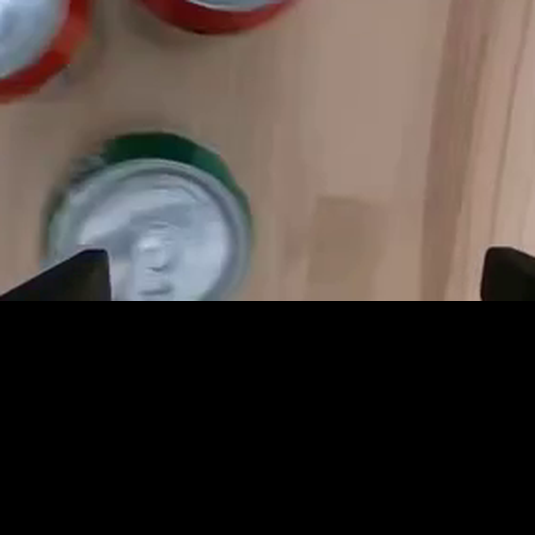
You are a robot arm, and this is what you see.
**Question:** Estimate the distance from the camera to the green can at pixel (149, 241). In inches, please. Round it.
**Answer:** Its depth is about 7 inches.

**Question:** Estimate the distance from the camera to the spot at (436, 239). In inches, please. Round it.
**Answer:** 15 inches or so.

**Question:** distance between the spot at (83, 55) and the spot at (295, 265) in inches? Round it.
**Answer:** The distance is about 7 inches.

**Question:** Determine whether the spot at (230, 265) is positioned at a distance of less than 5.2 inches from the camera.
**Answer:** nope

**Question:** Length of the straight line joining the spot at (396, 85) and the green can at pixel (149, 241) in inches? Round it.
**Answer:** Approximately 9 inches.

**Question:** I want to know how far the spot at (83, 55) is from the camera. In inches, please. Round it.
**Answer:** 13 inches from the camera.

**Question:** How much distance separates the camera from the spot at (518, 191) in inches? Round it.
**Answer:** Depth: 15 inches.

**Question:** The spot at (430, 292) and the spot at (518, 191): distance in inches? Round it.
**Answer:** Just about 3 inches.

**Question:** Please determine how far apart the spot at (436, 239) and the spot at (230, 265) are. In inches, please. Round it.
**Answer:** Roughly 9 inches in a straight line.

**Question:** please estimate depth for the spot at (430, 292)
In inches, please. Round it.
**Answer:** Roughly 15 inches.

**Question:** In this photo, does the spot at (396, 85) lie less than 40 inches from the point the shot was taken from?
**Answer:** yep

